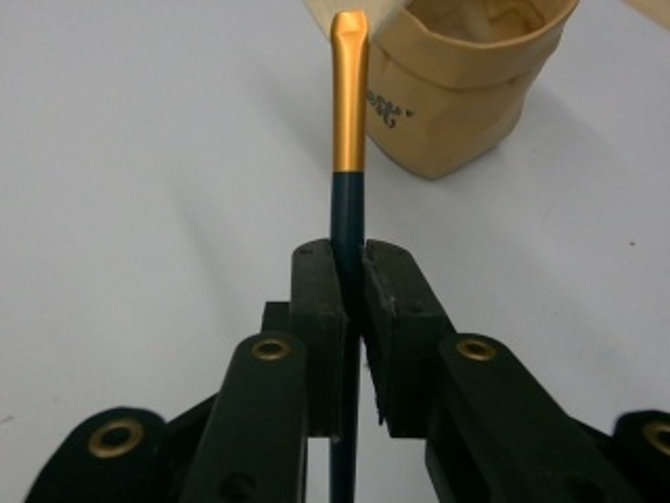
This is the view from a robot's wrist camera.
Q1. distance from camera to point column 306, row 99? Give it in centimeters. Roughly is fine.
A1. Point column 306, row 99 sits about 24 centimeters away.

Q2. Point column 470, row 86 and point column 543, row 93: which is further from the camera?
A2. Point column 543, row 93 is the more distant one.

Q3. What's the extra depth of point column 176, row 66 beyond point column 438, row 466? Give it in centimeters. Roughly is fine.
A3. By about 18 centimeters.

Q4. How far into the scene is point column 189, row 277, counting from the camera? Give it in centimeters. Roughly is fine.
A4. I'd estimate 19 centimeters.

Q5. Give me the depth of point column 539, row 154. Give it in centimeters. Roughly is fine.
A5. Looks like 23 centimeters.

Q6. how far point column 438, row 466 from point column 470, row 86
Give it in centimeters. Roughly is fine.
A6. Roughly 13 centimeters.

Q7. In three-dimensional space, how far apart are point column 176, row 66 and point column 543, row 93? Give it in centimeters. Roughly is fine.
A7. Somewhere around 20 centimeters.

